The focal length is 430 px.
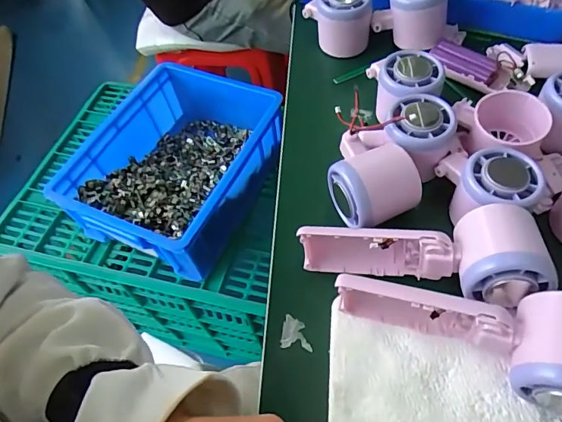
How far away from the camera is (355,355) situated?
11.06 inches

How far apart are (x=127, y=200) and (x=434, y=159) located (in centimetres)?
50.9

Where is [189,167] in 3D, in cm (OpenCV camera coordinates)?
(-16.2, -7.7, 77.1)

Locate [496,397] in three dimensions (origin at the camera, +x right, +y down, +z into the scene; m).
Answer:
(0.134, 0.116, 0.255)

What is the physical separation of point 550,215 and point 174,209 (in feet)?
1.654

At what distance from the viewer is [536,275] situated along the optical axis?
250 millimetres

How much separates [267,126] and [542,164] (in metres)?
0.474

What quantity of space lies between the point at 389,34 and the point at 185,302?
548 mm

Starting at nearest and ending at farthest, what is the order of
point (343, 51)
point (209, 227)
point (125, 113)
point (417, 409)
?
1. point (417, 409)
2. point (343, 51)
3. point (209, 227)
4. point (125, 113)

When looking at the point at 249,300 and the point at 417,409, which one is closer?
the point at 417,409

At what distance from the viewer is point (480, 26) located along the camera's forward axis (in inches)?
17.47

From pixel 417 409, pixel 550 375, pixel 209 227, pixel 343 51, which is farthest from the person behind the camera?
pixel 209 227

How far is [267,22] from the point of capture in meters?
0.807

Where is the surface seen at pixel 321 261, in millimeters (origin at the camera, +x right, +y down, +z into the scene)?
(31, 38, 316)

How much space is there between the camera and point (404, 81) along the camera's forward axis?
1.152 ft

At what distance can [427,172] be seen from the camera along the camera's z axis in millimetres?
342

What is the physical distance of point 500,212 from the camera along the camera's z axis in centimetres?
27.4

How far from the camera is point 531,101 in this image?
33.3 centimetres

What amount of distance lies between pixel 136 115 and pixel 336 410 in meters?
0.666

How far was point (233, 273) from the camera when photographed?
2.343ft

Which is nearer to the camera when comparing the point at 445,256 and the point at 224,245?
the point at 445,256

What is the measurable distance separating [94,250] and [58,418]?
530mm

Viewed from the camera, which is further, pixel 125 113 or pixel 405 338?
pixel 125 113
